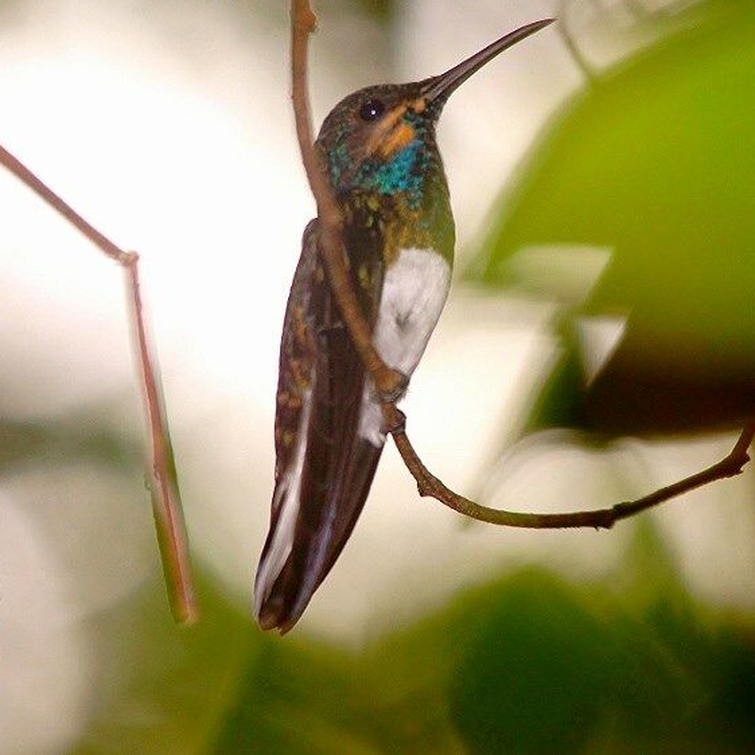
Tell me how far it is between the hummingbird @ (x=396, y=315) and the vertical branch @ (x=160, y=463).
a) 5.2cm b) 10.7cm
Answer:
a
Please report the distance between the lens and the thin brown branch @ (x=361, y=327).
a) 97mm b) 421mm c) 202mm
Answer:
c
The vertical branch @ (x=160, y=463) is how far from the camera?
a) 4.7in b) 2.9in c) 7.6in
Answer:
c
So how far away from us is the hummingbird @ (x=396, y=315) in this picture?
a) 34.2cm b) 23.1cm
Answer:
b
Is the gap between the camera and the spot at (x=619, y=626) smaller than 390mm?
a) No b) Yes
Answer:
b
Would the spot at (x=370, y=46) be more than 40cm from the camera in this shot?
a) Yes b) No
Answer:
b
